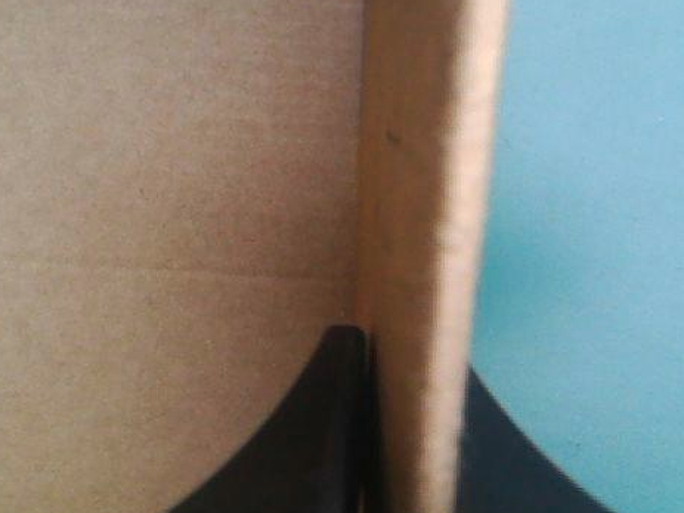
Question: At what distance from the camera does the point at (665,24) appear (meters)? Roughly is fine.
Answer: 0.16 meters

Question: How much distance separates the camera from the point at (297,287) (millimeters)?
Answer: 170 millimeters

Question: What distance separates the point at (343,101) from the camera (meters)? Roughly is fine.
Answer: 0.16 meters

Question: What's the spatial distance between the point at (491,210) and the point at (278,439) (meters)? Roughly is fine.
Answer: 0.10 meters

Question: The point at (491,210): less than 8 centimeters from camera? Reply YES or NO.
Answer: NO

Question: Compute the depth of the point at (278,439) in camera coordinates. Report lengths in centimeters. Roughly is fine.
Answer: 9 centimeters

